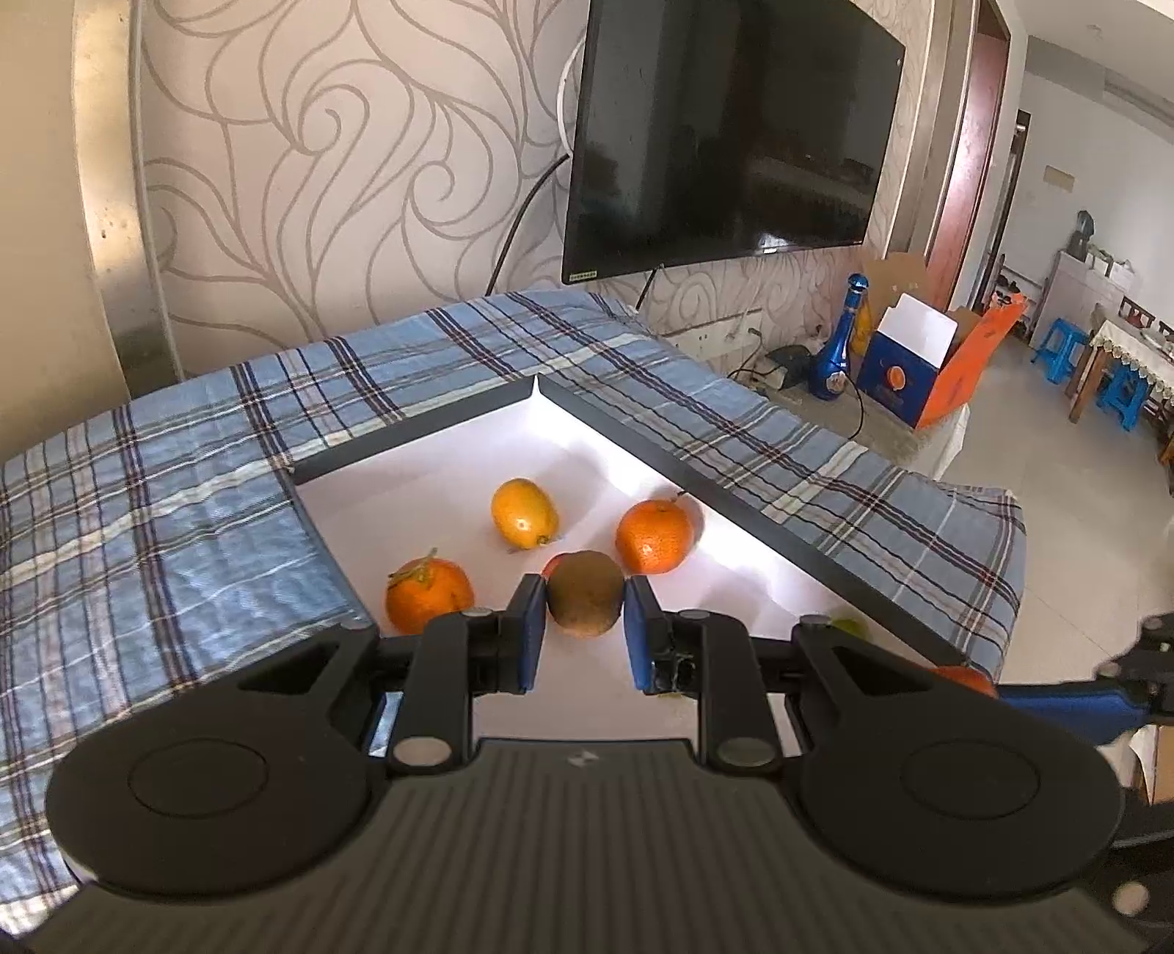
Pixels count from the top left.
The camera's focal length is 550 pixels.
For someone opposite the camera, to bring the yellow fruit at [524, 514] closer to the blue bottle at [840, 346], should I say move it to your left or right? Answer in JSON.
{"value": "left"}
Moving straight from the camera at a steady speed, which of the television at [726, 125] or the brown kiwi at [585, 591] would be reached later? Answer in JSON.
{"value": "the television"}
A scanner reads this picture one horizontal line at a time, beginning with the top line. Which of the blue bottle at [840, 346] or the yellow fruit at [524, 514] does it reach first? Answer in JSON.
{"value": "the blue bottle"}
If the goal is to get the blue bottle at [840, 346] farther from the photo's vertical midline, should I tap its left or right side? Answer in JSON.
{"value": "left"}
